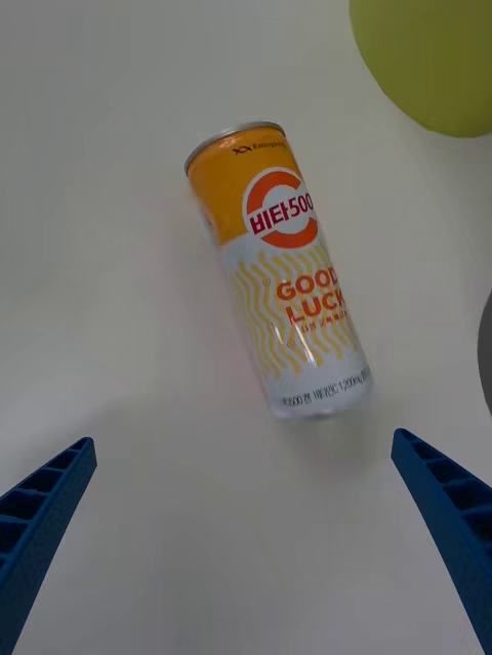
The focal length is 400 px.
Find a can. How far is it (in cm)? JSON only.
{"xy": [299, 333], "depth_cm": 17.1}
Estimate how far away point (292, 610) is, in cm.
20.7
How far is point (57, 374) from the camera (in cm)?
18.3
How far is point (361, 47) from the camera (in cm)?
26.3
